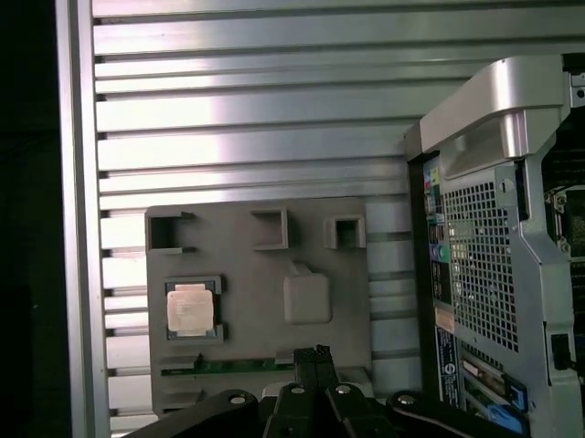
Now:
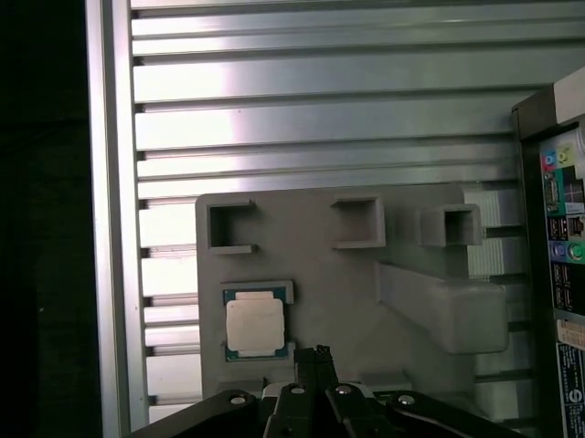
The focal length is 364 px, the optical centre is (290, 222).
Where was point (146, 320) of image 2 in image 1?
[106, 308]
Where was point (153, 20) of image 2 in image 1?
[113, 64]
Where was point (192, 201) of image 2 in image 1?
[143, 211]
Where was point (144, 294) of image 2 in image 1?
[105, 286]
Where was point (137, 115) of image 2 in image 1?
[99, 141]
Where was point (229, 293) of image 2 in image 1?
[170, 285]
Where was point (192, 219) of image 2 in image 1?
[143, 226]
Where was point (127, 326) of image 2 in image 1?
[91, 313]
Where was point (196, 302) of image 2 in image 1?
[145, 293]
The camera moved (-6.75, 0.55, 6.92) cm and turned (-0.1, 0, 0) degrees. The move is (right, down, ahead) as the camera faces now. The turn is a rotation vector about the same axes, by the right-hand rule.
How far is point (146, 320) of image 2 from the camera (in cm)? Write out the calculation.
Match in image 1: (106, 308)
Lens distortion: small
With the camera's turn undone = (106, 308) rotated by (0.1, 0, 0) degrees = (106, 307)
Parallax in x = 106 - 146 = -40 px
Pixels from centre = 106 - 290 = -184 px
Depth = (focal length * move right - pixels from centre * move ahead) / parallax = (364 * (-6.75) - (-184) * 6.92) / (-40) = (-2457 - (-1273.28)) / (-40) = -1183.72 / (-40) = 29.6 cm
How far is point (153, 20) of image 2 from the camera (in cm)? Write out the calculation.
Match in image 1: (113, 64)
Lens distortion: small
With the camera's turn undone = (113, 64) rotated by (0.1, 0, 0) degrees = (113, 63)
Parallax in y = 63 - 20 = 43 px
Pixels from centre = 63 - 222 = -159 px
Depth = (focal length * move down - pixels from centre * move ahead) / parallax = (364 * 0.55 - (-159) * 6.92) / 43 = (200.2 - (-1100.28)) / 43 = 1300.48 / 43 = 30.2 cm
